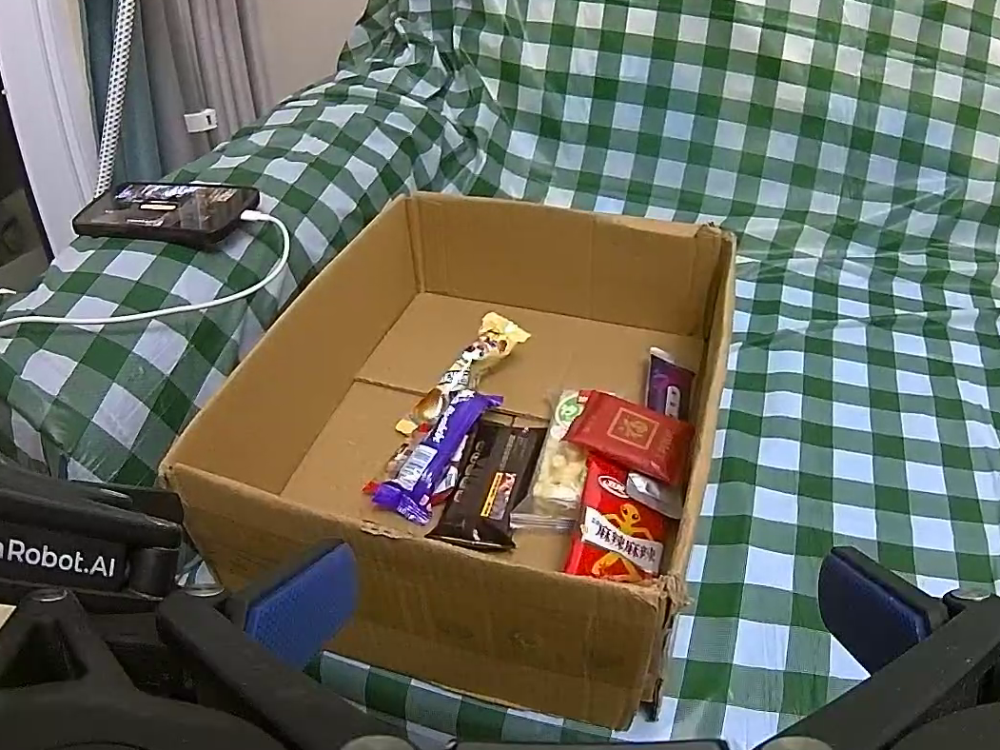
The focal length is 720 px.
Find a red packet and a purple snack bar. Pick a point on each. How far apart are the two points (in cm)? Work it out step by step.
Red packet: at (614, 427), depth: about 44.8 cm
Purple snack bar: at (407, 492), depth: about 42.7 cm
Difference across the image: about 13.3 cm
Depth difference = 44.8 - 42.7 = 2.1 cm
Distance = sqrt(difference across the image^2 + depth difference^2) = sqrt(13.3^2 + 2.1^2) = 13.5 cm
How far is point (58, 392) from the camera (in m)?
0.341
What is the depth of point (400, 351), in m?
0.563
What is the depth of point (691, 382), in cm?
53.1
